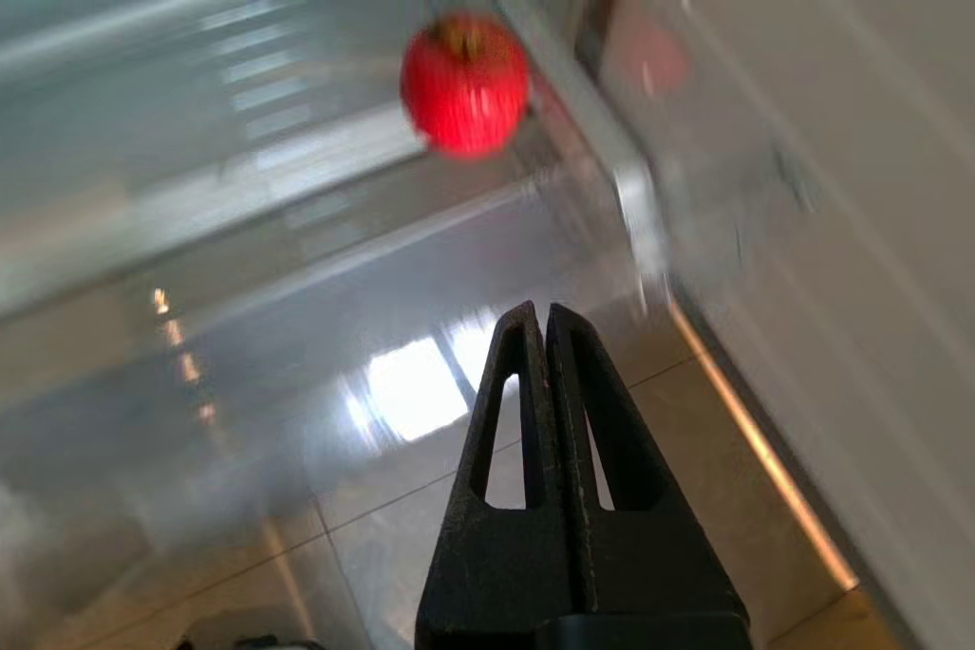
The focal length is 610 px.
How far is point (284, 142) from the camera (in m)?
0.418
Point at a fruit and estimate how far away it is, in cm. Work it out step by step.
Pixel: (465, 84)
Endpoints: (400, 85), (530, 85)
Apparent span = 530 - 400 = 130 px
Real span ≈ 7.7 cm
Depth = focal length · real span / apparent span = 610 · 7.7 / 130 = 36.1 cm
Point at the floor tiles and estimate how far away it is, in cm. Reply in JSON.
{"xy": [394, 550], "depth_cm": 110.7}
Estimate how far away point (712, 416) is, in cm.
121.8
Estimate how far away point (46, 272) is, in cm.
39.9
